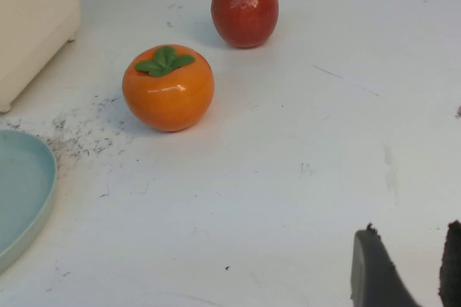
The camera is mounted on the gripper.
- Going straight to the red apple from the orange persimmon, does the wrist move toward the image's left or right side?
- right
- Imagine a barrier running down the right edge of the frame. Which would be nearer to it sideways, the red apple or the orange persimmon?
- the red apple
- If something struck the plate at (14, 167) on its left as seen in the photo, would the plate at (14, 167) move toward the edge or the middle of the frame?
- the middle
